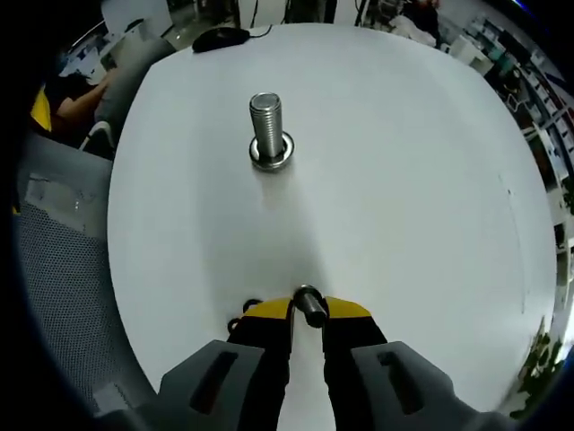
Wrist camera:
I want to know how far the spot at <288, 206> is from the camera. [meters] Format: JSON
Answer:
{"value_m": 0.145}
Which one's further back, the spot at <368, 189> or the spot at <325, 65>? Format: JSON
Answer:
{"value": "spot at <325, 65>"}
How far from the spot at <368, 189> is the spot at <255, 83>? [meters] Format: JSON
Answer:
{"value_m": 0.177}
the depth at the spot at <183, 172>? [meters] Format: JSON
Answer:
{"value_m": 0.149}
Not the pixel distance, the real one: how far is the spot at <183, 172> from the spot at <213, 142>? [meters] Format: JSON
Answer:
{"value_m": 0.041}
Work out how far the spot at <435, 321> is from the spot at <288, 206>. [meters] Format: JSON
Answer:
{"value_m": 0.175}
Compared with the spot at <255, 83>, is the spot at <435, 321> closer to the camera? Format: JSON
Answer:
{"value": true}
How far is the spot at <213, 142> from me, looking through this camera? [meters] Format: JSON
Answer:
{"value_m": 0.158}
